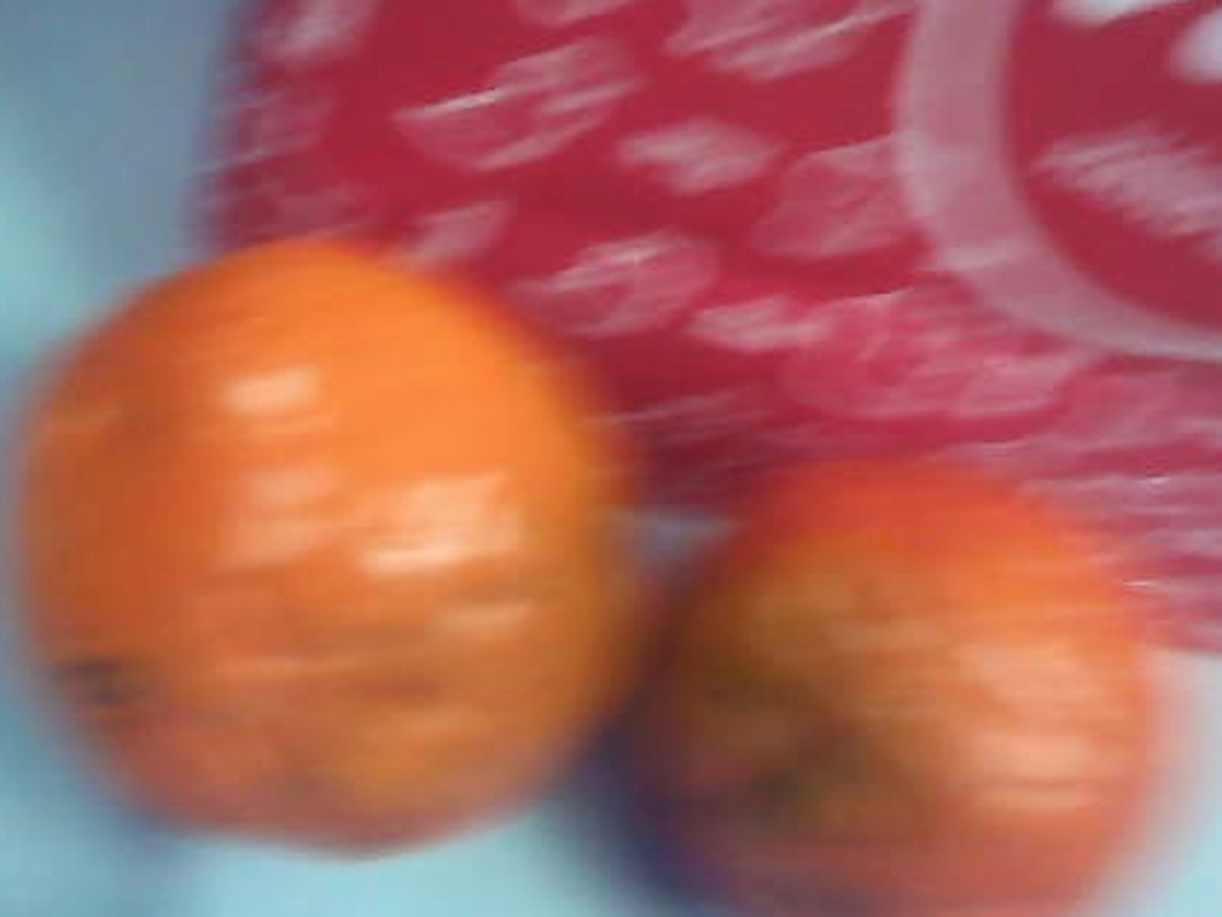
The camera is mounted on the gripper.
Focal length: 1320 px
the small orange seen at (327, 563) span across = 7 centimetres
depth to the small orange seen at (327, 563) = 14 centimetres
